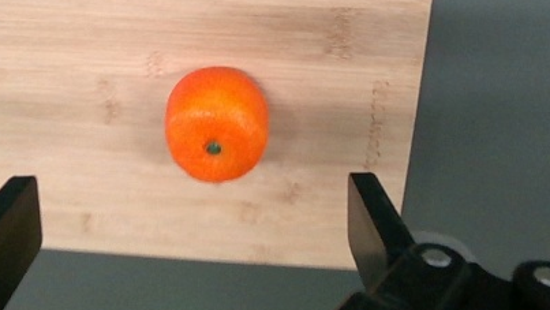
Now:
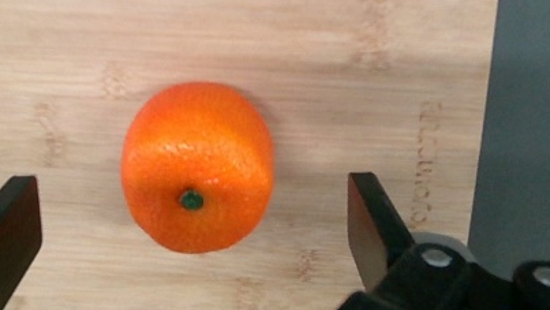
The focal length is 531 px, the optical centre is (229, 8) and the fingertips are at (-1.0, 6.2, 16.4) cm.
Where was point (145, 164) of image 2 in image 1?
[182, 125]
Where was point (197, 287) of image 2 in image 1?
[214, 207]
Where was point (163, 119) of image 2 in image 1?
[193, 95]
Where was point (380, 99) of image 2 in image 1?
[344, 78]
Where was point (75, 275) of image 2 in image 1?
[127, 199]
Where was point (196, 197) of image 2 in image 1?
[216, 147]
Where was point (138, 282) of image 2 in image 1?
[173, 203]
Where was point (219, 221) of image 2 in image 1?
[231, 162]
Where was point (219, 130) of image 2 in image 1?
[231, 103]
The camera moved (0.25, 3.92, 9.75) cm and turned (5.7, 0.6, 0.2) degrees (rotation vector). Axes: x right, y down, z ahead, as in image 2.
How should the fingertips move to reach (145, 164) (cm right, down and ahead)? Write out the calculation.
In image 1: (182, 125)
Lens distortion: small
Without the rotation = (182, 125) rotated by (-5.7, -0.6, -0.2) degrees = (176, 182)
Shift in x = 176 − 145 = 31 px
Pixels from centre = 176 − 229 = -53 px
Depth = (focal length × move right − pixels from centre × move ahead) ÷ shift = (531 × 0.25 − (-53) × 9.75) ÷ 31 = (132.75 − (-516.75)) ÷ 31 = 649.5 ÷ 31 = 21.0 cm
Right of the camera = (x − centre x) × depth ÷ focal length = (145 − 229) × 21.0 ÷ 531 = -3.3 cm
Down from the camera = (y − centre y) × depth ÷ focal length = (164 − 8) × 21.0 ÷ 531 = 6.2 cm
Offset = (right, down, depth) − fingertips = (-3.3, 6.2, 21.0) − (-1.0, 6.2, 16.4) = (-2.3, 0.0, 4.6) cm
If I closed now, would that point be between the fingertips? no
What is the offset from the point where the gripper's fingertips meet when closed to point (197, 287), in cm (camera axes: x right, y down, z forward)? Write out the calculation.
In image 1: (214, 207)
Lens distortion: small
Without the rotation = (214, 207) rotated by (-5.7, -0.6, -0.2) degrees = (208, 270)
Shift in y = 270 − 287 = -17 px
Pixels from centre = 270 − 8 = 262 px
Depth = (focal length × move down − pixels from centre × move ahead) ÷ shift = (531 × 3.92 − 262 × 9.75) ÷ (-17) = (2081.52 − 2554.5) ÷ (-17) = -472.98 ÷ (-17) = 27.8 cm
Right of the camera = (x − centre x) × depth ÷ focal length = (197 − 229) × 27.8 ÷ 531 = -1.7 cm
Down from the camera = (y − centre y) × depth ÷ focal length = (287 − 8) × 27.8 ÷ 531 = 14.6 cm
Offset = (right, down, depth) − fingertips = (-1.7, 14.6, 27.8) − (-1.0, 6.2, 16.4) = (-0.7, 8.4, 11.4) cm
If I closed now, would that point be between the fingertips? no
